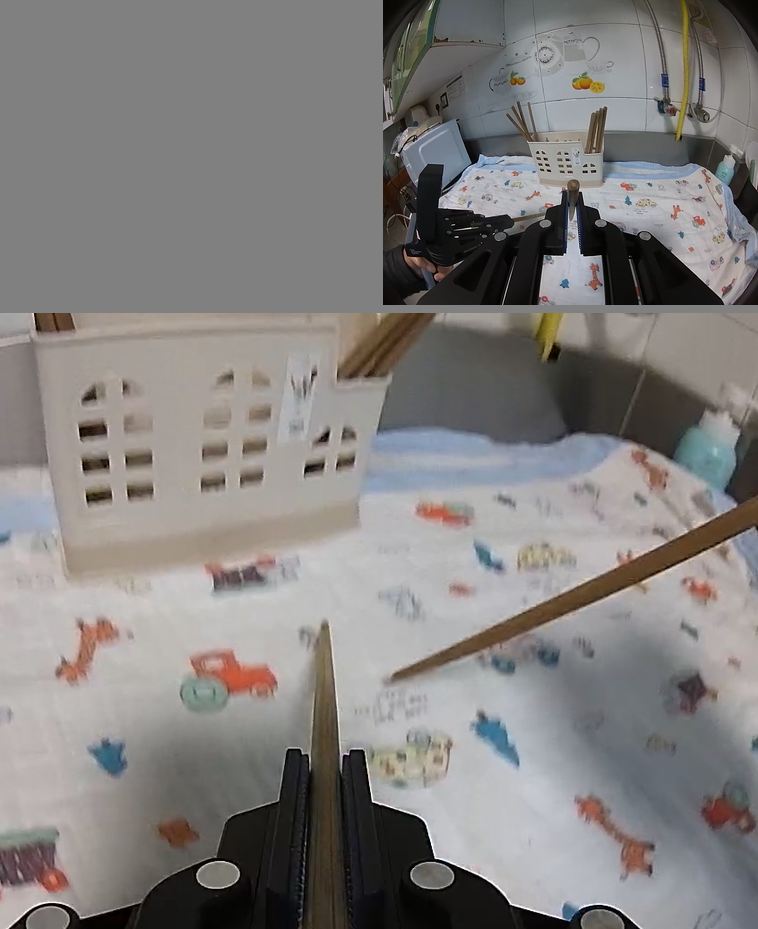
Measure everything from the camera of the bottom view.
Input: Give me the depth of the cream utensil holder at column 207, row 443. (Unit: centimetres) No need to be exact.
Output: I'd estimate 26 centimetres.
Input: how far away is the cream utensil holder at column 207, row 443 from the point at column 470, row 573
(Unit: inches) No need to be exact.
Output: The distance is about 7 inches.
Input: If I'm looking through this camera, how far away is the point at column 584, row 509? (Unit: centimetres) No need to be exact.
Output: 47 centimetres from the camera.
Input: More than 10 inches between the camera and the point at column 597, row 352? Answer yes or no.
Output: yes
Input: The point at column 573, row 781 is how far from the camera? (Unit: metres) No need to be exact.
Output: The depth is 0.25 metres.
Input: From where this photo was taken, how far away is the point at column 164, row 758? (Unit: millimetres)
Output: I'd estimate 214 millimetres.
